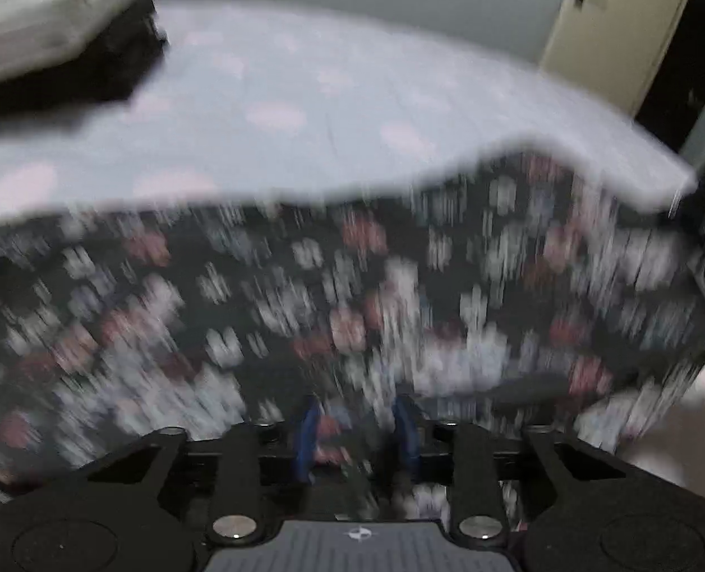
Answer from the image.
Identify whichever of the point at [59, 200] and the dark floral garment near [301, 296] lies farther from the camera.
The point at [59, 200] is the more distant one.

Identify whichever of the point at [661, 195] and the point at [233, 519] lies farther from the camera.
The point at [661, 195] is the more distant one.

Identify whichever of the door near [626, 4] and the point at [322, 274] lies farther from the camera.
The door near [626, 4] is the more distant one.

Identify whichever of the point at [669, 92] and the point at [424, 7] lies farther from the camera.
The point at [669, 92] is the more distant one.

